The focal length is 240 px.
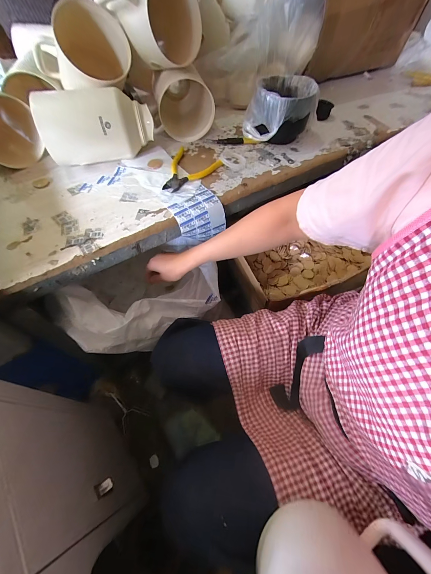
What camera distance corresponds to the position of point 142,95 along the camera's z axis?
769mm

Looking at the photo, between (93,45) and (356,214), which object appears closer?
(356,214)

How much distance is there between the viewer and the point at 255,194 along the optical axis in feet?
1.835

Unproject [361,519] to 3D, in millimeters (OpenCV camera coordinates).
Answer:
(202, 320, 324)

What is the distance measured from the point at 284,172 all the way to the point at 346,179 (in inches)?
13.62

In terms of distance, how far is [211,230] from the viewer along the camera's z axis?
0.547 meters

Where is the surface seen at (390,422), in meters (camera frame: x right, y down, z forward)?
(0.163, 0.126, 0.219)

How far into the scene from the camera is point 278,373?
45.6cm

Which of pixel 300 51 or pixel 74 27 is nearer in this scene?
pixel 74 27

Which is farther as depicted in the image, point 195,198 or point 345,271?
point 345,271

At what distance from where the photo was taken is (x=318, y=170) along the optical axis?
62.7 centimetres

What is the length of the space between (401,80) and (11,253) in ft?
4.707

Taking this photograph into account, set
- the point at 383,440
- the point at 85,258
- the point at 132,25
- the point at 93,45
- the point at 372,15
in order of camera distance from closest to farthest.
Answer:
the point at 383,440 < the point at 85,258 < the point at 132,25 < the point at 93,45 < the point at 372,15

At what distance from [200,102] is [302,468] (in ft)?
2.895

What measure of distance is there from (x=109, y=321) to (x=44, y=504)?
0.302 m

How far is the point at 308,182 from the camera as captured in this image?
635 mm

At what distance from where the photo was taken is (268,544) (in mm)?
247

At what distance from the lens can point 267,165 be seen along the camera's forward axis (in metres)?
0.588

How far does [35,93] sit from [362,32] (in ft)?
3.111

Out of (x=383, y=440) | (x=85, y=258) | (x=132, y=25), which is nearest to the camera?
(x=383, y=440)

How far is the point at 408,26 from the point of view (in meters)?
0.836

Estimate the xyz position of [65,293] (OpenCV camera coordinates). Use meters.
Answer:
(-0.315, 0.014, 0.508)

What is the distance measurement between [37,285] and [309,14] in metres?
0.953
